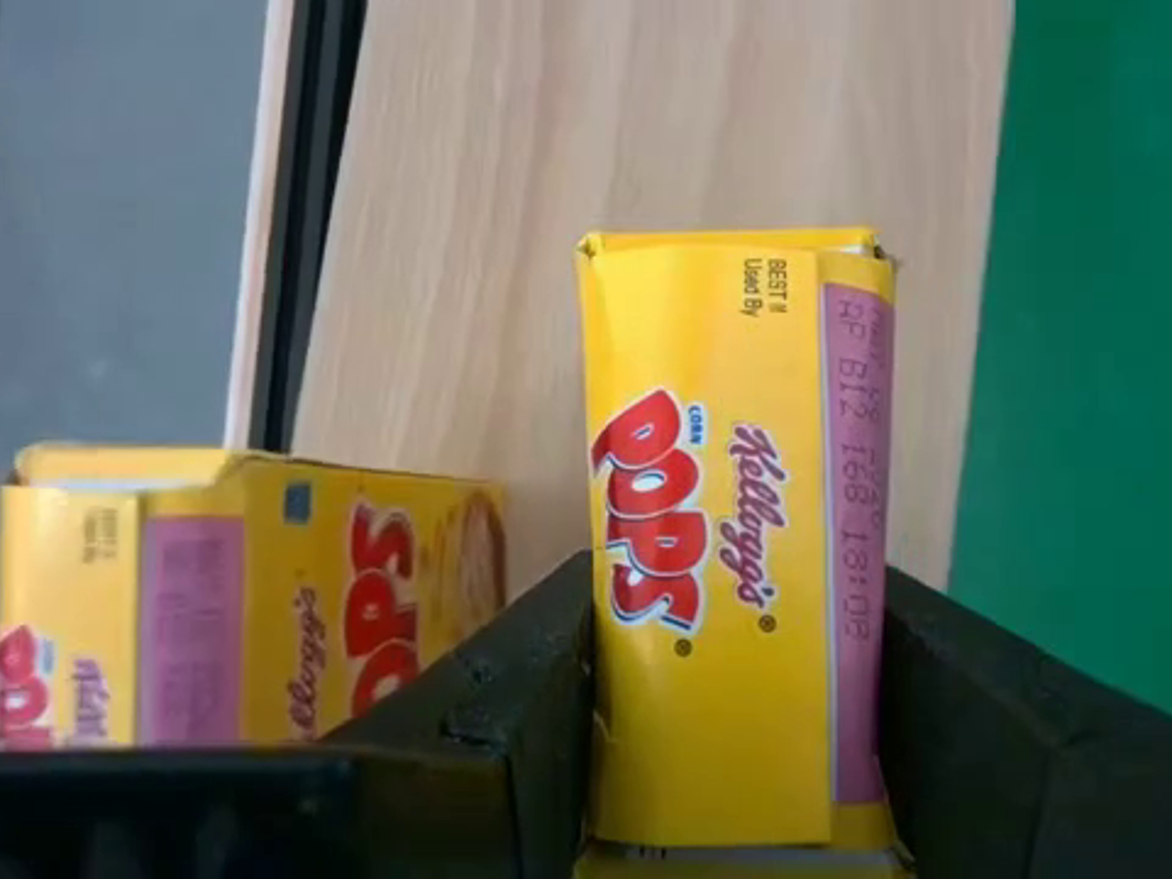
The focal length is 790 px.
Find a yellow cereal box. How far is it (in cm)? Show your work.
Pixel: (738, 318)
Edges: (594, 538), (882, 538)
Size in the image = 882 − 594 = 288 px
True size ≈ 3.0 cm
Distance = focal length × true size ÷ size in the image = 790 × 3.0 ÷ 288 = 8.2 cm
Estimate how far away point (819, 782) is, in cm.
7.9
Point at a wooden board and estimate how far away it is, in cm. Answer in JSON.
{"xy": [560, 118], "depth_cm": 24.0}
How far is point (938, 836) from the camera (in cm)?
7.5
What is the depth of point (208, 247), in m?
1.190
